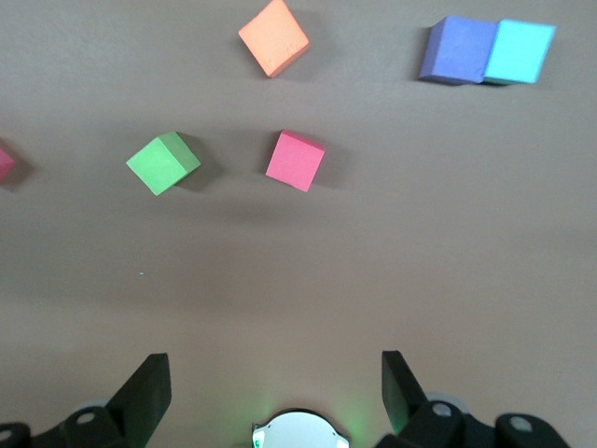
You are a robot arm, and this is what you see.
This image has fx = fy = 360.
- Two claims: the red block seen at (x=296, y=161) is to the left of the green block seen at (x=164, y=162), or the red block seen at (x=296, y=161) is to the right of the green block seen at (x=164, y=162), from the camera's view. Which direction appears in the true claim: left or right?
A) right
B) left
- A)
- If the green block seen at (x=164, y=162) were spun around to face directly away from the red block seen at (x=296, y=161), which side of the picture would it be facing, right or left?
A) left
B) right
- A)
